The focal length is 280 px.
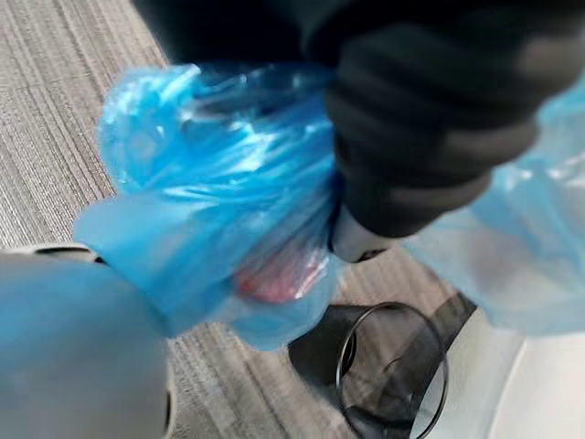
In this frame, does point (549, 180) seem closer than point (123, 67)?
Yes

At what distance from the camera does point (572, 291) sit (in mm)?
134

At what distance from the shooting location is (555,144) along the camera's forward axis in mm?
135

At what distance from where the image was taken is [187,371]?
501mm

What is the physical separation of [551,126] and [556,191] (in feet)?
0.149

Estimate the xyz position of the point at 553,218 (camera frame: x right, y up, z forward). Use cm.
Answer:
(11.2, 0.4, 12.2)

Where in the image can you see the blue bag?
(210, 183)

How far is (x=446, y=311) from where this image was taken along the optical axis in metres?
0.821

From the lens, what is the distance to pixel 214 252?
3.28 inches

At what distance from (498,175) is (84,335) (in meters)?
0.163

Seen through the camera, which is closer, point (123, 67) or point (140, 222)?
point (140, 222)

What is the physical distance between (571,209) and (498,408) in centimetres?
44.0

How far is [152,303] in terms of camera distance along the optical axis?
3.35 inches

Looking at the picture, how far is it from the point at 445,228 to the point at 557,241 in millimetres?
45

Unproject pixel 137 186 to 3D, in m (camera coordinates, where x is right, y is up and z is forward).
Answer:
(-0.059, 0.015, 0.101)

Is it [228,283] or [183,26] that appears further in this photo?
[228,283]

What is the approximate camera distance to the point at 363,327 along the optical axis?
2.265ft

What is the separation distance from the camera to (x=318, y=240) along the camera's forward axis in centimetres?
9.4
